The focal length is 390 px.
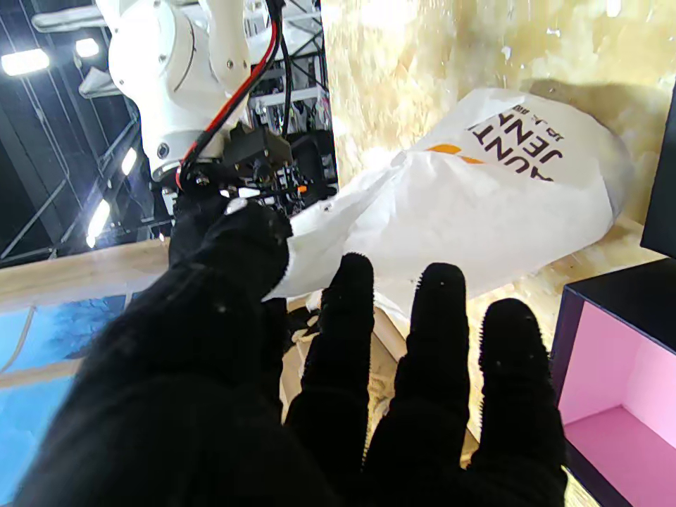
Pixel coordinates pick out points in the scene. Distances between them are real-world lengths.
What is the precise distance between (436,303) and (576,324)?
0.170 m

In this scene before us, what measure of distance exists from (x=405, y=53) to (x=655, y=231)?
368 mm

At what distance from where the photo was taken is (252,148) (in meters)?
0.279

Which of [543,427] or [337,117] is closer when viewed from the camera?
[543,427]

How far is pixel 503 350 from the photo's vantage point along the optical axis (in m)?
0.119

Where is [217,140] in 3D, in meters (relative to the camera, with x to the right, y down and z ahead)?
(-0.095, -0.088, 0.294)

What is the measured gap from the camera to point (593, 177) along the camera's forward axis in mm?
226

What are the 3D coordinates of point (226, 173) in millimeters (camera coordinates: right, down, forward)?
(-87, -62, 292)

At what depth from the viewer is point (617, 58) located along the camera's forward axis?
0.253 meters

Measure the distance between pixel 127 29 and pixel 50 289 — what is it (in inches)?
36.25

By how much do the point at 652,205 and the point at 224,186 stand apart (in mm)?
277

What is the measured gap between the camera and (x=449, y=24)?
0.402 meters

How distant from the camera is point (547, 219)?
8.96 inches

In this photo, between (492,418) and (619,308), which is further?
(619,308)

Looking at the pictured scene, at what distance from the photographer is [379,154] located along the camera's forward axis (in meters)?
0.644

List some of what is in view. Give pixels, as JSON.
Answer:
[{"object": "bag", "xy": [474, 204]}]

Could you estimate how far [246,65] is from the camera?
1.036ft

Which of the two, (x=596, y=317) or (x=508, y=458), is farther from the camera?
(x=596, y=317)
